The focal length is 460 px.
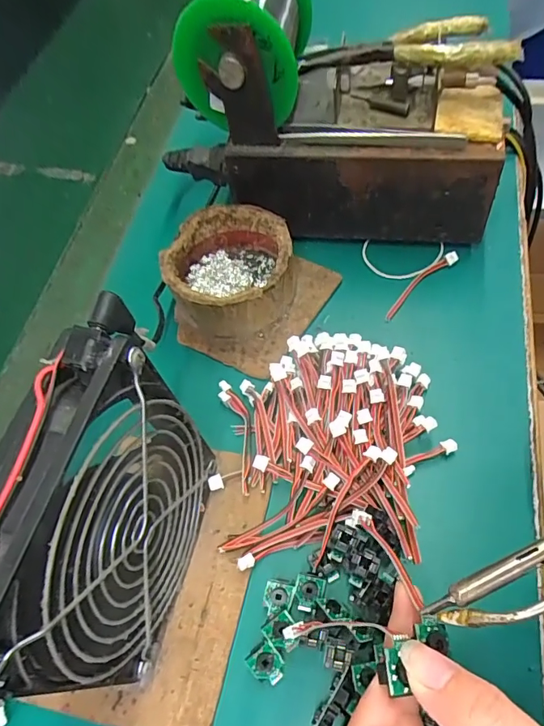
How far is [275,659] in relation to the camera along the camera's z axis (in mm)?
203

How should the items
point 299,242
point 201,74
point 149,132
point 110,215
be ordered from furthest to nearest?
point 149,132 > point 110,215 > point 299,242 > point 201,74

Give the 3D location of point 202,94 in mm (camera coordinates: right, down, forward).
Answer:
(-37, -154, 312)

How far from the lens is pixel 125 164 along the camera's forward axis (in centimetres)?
45.2

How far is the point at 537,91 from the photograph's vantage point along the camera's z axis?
3.553 feet

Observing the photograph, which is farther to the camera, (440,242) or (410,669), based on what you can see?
(440,242)

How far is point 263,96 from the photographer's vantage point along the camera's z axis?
11.76 inches

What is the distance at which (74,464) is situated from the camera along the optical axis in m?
0.15

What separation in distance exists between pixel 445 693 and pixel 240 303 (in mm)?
233

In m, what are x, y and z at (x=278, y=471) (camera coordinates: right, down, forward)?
(0.005, 0.064, 0.254)

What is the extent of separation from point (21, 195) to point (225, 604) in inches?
15.91

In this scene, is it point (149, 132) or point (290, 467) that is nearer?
point (290, 467)

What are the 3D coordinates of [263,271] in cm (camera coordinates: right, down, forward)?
(-0.3, -6.3, 35.6)

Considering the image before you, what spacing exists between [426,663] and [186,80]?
1.069 ft

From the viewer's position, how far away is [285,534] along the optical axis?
0.778 ft

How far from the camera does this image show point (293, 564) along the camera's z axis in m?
0.23

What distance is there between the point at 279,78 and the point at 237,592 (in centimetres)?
28.6

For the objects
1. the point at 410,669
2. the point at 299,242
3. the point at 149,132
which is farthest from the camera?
the point at 149,132

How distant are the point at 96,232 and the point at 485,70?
297 mm

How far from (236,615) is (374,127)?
0.31m

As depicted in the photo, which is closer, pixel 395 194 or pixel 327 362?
pixel 327 362

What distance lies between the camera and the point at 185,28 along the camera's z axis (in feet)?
0.93

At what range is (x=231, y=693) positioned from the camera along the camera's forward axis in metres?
0.20
